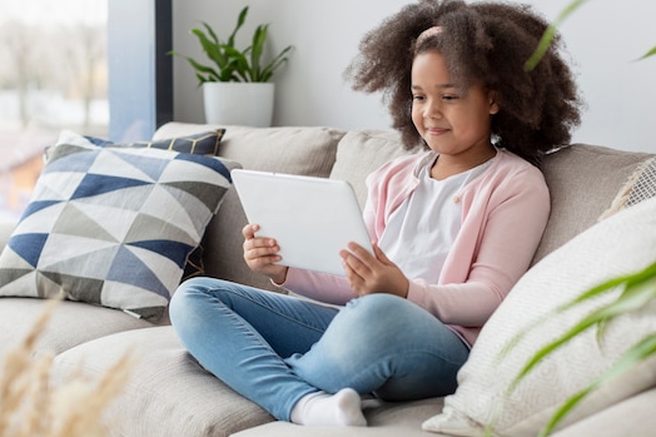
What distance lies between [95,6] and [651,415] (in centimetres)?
285

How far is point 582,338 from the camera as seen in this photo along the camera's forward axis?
121 cm

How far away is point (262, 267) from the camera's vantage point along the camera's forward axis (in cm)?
186

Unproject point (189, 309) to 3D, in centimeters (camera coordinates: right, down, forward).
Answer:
(-25, 17, 176)

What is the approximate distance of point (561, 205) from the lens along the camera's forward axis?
1813 millimetres

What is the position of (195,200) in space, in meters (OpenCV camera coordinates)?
(-0.32, -0.04, 2.39)

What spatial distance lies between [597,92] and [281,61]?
4.30ft

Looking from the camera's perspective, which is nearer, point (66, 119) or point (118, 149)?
point (118, 149)

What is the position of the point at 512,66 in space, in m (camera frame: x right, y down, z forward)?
(0.35, -0.29, 1.85)

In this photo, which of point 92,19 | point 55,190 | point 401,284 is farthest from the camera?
point 92,19

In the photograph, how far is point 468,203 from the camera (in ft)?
6.04

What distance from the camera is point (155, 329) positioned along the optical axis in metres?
2.07

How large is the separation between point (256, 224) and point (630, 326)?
2.80 ft

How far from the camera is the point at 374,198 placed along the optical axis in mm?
2055

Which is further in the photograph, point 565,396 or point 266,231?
point 266,231

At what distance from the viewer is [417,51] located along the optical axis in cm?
196

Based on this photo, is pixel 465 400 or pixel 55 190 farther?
pixel 55 190

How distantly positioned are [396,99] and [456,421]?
92cm

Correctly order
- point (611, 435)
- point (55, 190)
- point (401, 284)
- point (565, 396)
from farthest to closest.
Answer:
point (55, 190)
point (401, 284)
point (565, 396)
point (611, 435)

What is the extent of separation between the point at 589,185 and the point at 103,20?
7.21 ft

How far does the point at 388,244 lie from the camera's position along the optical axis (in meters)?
1.95

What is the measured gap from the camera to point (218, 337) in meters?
1.71

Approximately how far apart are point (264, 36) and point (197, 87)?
0.36 m
